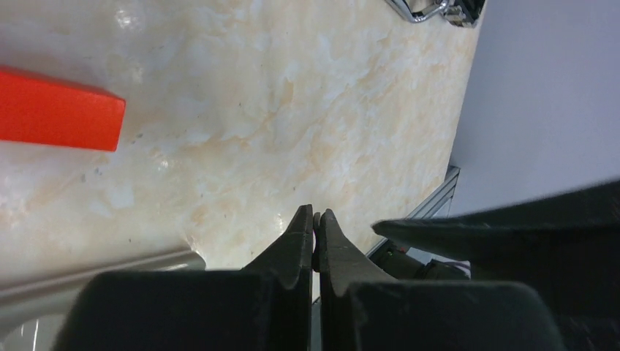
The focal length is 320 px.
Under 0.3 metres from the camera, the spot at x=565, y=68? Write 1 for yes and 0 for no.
0
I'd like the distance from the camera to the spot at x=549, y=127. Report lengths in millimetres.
Looks like 546 millimetres.
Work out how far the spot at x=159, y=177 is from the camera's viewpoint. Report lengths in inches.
Maybe 7.6 inches.
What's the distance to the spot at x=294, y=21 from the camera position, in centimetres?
22.7 centimetres from the camera.
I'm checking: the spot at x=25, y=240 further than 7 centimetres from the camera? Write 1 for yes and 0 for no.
1
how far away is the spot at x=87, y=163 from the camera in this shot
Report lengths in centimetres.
Depth: 16.1 centimetres.
